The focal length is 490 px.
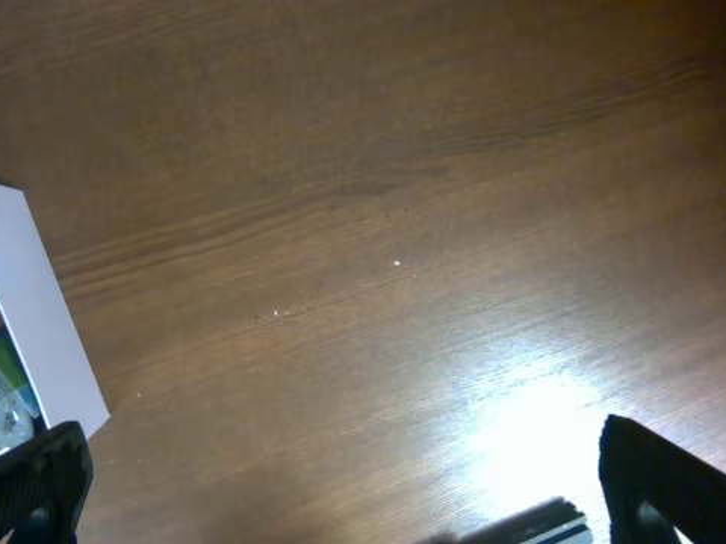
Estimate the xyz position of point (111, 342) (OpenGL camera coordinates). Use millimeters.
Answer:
(-199, -56, -374)

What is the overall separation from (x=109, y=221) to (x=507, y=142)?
33.6cm

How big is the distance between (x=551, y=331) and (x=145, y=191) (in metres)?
0.363

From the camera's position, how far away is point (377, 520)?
0.421 meters

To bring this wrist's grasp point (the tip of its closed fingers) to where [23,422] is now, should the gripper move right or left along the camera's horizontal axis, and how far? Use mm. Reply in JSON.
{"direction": "left", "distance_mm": 197}

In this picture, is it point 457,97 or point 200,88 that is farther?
point 457,97

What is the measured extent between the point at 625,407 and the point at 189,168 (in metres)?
0.435

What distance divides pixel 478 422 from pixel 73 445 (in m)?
0.400

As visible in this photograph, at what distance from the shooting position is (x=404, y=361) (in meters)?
0.421

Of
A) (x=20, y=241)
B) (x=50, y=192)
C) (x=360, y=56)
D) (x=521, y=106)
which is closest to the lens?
(x=20, y=241)

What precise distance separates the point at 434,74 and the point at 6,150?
13.67 inches

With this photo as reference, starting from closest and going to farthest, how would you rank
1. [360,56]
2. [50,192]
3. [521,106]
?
[50,192]
[360,56]
[521,106]

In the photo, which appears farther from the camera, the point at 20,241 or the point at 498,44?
the point at 498,44

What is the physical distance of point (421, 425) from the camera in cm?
42.6

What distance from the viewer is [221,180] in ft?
1.267

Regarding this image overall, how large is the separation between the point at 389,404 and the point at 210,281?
0.181m

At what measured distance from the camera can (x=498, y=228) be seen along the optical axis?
433 mm

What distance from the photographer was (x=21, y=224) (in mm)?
340

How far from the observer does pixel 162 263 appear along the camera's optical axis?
379 mm

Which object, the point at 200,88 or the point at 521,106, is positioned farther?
the point at 521,106

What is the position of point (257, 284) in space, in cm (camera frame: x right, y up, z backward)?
(-8.6, -1.0, -39.4)

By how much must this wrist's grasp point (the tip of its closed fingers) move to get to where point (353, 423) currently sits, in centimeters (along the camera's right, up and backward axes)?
(-0.2, -9.3, -32.0)

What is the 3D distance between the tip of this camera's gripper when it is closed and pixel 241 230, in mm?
317

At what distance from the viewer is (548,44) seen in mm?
437

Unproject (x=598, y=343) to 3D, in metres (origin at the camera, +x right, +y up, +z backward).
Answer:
(0.209, -0.064, -0.455)

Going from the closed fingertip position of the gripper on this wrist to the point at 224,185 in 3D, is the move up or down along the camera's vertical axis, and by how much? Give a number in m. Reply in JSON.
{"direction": "up", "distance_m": 0.104}

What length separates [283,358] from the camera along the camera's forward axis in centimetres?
40.1
